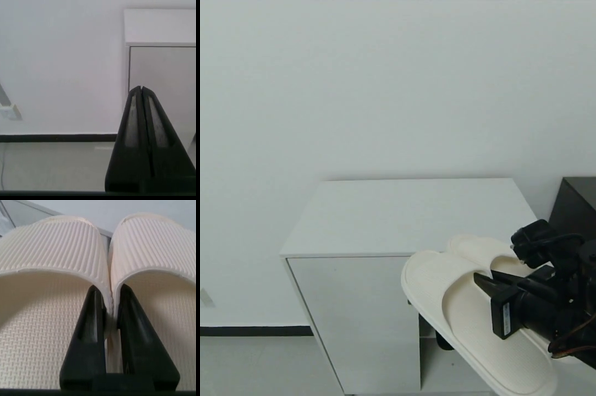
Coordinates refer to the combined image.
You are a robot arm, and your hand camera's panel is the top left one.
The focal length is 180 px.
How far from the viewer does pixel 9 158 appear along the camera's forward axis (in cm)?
105.2

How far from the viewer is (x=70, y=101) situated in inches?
34.09

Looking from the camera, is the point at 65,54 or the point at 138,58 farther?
the point at 65,54

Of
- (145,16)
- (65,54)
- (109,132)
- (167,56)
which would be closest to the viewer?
(167,56)

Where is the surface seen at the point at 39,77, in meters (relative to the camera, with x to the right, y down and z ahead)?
(-0.238, -0.084, 0.794)

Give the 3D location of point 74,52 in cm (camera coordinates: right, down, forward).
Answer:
(-8.4, -17.0, 69.7)

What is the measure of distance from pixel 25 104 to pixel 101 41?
0.490 metres

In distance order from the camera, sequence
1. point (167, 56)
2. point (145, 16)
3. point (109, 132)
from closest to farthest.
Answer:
point (167, 56), point (145, 16), point (109, 132)

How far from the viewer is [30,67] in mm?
765

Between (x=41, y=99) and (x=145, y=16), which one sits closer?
(x=145, y=16)

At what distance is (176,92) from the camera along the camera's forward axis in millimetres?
445

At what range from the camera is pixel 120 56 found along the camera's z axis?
67.5 centimetres

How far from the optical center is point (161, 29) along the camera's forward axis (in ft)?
1.349

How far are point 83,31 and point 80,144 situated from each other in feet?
2.115

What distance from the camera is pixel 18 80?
0.816 meters

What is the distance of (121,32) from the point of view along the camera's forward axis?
61.8 centimetres

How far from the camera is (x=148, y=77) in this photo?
41.7 cm

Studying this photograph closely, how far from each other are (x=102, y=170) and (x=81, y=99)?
38.4 cm

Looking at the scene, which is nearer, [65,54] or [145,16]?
[145,16]

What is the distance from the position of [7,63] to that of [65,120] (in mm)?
369

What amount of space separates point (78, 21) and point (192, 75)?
1.367 ft

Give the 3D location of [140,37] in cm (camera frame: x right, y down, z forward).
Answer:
(9.2, -12.9, 37.7)

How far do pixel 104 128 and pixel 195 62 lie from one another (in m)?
0.673
